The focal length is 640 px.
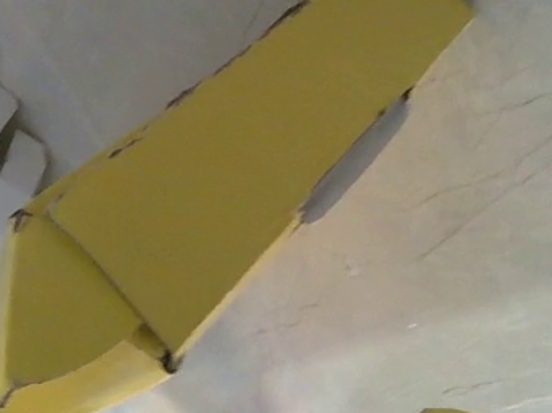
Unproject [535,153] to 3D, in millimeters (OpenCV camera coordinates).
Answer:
(74, -16, 196)

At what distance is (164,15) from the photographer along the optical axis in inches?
9.40

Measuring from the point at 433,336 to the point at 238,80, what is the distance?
0.18m

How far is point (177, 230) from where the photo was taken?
0.11m

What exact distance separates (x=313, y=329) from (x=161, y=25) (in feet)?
0.53

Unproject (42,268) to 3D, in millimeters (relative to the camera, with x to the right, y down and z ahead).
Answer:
(-36, 10, 96)

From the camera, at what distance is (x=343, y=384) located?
328mm

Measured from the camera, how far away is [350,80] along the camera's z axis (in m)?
0.14

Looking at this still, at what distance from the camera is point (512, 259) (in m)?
0.22

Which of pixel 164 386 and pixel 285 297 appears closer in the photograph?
pixel 285 297

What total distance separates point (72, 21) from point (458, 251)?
0.18 metres

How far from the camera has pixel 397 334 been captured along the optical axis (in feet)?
0.92

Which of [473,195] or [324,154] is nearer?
[324,154]

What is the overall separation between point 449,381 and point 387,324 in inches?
1.37

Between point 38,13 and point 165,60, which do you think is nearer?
point 165,60

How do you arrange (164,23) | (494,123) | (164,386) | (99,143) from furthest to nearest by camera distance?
(164,386)
(99,143)
(164,23)
(494,123)

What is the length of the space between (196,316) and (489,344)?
18.0 cm

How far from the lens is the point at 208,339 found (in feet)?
1.25

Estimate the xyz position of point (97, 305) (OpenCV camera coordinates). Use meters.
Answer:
(-0.028, 0.016, 0.097)

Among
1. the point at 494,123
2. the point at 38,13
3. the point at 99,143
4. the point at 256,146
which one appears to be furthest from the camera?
the point at 99,143

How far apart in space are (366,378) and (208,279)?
224 mm

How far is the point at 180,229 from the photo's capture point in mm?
108

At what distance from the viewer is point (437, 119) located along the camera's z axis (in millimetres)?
205
